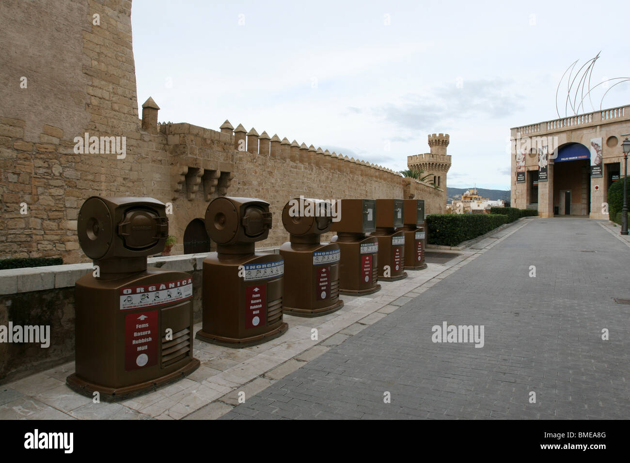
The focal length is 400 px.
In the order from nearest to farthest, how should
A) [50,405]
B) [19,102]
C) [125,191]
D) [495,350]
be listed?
[50,405] → [495,350] → [19,102] → [125,191]

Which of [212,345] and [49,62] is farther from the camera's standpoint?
[49,62]

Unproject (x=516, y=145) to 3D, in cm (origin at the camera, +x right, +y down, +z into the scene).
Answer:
(2248, -963, 4406)

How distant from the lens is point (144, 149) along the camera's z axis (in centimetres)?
1173

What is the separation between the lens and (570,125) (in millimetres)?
39469

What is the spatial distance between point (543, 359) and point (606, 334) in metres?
1.72

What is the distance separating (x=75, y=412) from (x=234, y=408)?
139 centimetres

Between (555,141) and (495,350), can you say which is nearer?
(495,350)

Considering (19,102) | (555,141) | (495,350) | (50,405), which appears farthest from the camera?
(555,141)

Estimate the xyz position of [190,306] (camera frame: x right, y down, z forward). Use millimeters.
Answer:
(-1375, 825, 4359)

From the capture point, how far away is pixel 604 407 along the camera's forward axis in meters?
3.70

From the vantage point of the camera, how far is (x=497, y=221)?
26.7 m

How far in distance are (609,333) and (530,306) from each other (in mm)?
1687

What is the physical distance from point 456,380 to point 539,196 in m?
43.8

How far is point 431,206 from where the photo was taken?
39.9 m

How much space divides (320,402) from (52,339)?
3052 millimetres

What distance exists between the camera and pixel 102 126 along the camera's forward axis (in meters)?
10.7

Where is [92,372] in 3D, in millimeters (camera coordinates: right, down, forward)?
(-2160, 1370, 3838)

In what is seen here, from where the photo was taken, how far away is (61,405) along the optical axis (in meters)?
3.62

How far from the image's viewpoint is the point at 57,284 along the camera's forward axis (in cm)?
433

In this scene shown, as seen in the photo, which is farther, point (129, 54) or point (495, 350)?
point (129, 54)

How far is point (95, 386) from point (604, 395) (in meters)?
4.96

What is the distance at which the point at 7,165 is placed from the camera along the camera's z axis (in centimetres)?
876
